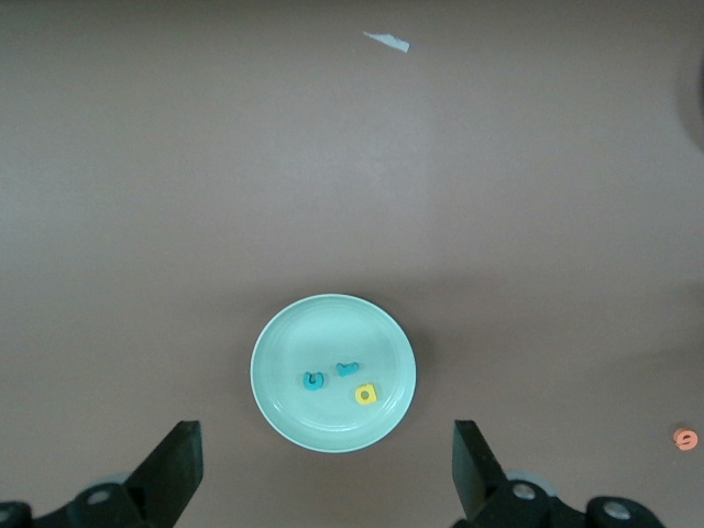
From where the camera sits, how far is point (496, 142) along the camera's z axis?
1.631 feet

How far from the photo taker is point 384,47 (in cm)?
48.6

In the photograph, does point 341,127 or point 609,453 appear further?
point 609,453

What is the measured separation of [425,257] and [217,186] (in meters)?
0.264

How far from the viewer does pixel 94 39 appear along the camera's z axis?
1.605 feet

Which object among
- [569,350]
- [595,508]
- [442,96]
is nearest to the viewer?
[595,508]

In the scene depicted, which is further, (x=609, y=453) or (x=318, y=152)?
(x=609, y=453)

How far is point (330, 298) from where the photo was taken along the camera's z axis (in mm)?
506

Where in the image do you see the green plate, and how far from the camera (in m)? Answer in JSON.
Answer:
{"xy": [281, 385], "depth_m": 0.530}

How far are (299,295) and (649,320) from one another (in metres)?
0.431

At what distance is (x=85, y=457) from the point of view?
55.4 centimetres

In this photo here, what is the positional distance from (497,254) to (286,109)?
11.96 inches

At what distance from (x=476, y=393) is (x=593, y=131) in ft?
1.125

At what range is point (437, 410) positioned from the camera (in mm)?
538

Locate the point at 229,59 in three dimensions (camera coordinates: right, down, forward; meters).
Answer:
(-0.146, -0.242, 0.490)

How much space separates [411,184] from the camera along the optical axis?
505mm

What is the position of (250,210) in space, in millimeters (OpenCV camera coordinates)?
(-126, -70, 512)

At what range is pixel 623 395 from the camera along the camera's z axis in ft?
1.742
